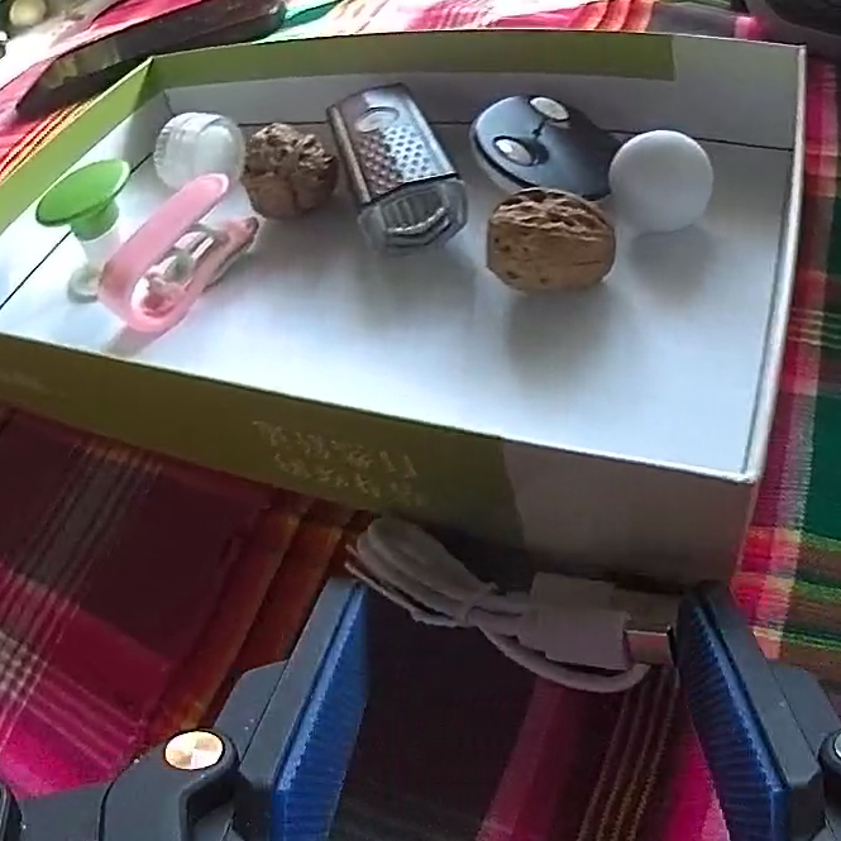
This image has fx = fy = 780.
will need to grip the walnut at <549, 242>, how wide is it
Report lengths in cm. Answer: I'd say 2.9cm.
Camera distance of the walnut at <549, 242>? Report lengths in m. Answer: Roughly 0.169m.
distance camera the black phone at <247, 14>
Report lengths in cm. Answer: Roughly 34.5cm from the viewpoint.
